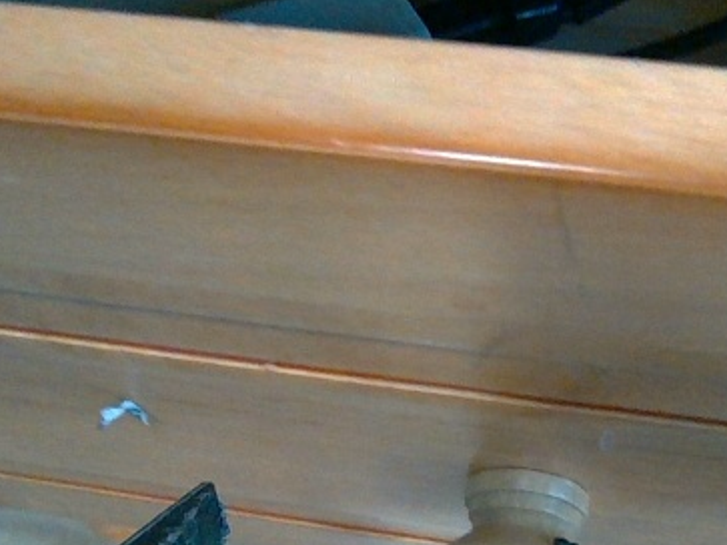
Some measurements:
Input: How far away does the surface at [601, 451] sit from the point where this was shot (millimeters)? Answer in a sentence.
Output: It's 98 mm away.
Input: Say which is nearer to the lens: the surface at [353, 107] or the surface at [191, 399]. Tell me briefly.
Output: The surface at [353, 107], by the look of it.
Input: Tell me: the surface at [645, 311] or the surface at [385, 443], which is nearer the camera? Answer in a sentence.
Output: Pretty sure it's the surface at [645, 311].
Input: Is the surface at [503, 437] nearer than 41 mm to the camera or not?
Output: Nope.
